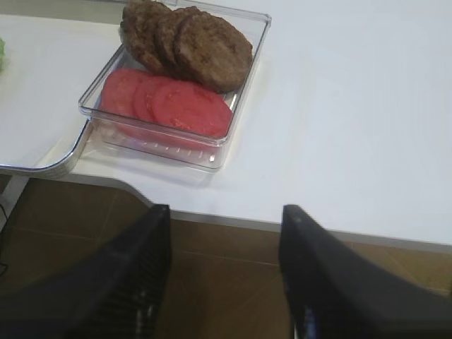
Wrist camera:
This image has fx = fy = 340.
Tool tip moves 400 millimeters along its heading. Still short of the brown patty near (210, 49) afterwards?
no
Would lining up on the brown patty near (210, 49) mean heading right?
no
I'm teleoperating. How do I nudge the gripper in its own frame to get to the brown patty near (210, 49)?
left: 16 millimeters / up: 42 millimeters / forward: 268 millimeters
